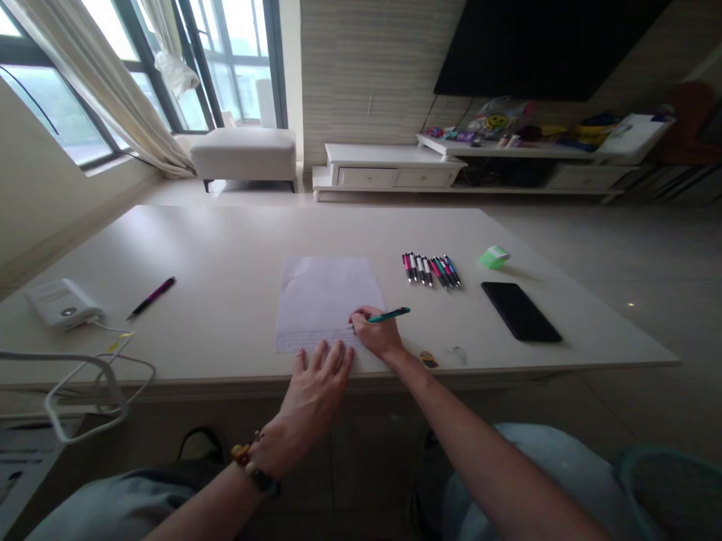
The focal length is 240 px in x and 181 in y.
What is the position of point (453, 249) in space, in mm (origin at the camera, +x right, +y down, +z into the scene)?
(393, -122, 1108)

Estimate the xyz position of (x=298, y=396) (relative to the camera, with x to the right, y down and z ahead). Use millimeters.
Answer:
(-80, 210, 294)

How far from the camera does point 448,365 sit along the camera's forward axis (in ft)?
1.336

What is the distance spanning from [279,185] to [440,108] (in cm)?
129.7

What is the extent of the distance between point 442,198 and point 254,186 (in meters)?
1.560

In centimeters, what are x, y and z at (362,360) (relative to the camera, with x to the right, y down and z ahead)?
(0.0, 19.0, 38.6)

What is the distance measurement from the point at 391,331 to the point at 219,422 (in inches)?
31.71

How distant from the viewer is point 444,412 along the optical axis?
0.977 feet

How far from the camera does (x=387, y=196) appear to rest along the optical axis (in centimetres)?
204.3

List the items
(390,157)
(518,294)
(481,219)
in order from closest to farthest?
(518,294) → (481,219) → (390,157)

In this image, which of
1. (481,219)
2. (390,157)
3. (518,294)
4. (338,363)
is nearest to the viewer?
(338,363)

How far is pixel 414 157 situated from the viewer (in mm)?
1655

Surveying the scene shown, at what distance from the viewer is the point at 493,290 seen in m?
0.564

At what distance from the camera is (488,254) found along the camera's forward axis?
2.060 ft

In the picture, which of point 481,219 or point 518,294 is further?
point 481,219

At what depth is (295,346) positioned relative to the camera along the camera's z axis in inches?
15.29

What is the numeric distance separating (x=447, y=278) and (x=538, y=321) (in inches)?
7.39

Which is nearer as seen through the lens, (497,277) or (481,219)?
(497,277)

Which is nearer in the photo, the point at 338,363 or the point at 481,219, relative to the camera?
the point at 338,363

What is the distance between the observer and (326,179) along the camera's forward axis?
5.379ft

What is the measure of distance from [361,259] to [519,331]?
0.361m

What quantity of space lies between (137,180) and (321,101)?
145.7 centimetres

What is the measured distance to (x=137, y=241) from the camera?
1439 millimetres
